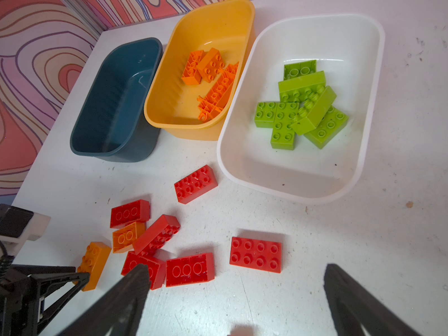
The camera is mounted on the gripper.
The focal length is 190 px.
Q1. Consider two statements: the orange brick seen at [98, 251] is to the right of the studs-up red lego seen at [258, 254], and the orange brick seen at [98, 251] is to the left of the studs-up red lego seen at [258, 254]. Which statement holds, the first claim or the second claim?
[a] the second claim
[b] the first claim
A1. [a]

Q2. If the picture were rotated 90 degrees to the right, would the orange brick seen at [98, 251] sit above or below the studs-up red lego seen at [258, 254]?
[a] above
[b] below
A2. [a]

